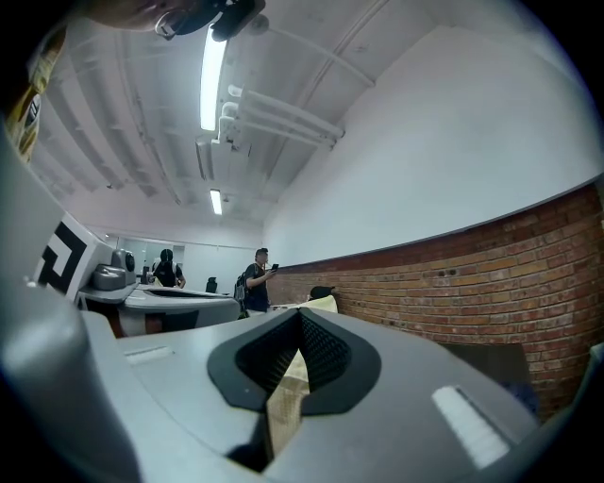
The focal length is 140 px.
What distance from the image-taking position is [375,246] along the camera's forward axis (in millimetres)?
1030

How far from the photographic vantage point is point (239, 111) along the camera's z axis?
1060 millimetres

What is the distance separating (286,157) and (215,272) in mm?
3797

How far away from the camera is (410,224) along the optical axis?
788mm

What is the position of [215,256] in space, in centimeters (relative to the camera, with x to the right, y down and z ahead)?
(-267.4, 54.3, 405.6)

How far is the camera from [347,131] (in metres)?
1.35

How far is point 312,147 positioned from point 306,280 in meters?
2.09

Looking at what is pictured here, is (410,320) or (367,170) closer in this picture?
(410,320)

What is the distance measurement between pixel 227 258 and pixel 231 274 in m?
0.52

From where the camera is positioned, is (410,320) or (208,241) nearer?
(410,320)

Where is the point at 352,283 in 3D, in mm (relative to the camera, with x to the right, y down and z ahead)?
(515, 449, 1348)

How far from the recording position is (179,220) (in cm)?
377.2

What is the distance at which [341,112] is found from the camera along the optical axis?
1.40 m

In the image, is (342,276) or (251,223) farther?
(251,223)

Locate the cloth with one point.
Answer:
(283,406)

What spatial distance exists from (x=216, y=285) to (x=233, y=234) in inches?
67.62

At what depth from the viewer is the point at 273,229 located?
3.72 metres

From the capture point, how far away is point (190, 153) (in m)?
2.15
